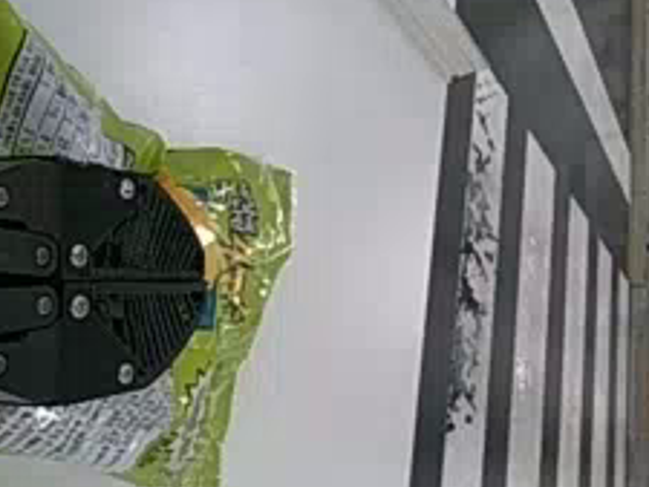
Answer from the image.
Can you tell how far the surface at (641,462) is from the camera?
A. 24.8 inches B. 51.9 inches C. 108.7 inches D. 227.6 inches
D
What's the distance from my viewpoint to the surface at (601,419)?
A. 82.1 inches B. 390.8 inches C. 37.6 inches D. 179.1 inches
D
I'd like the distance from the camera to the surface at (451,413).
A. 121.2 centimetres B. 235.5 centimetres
B
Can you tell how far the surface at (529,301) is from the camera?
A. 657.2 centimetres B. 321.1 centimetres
B
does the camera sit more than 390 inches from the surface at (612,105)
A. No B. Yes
A
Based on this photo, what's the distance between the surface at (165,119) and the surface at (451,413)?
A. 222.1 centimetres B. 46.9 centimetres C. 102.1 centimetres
A
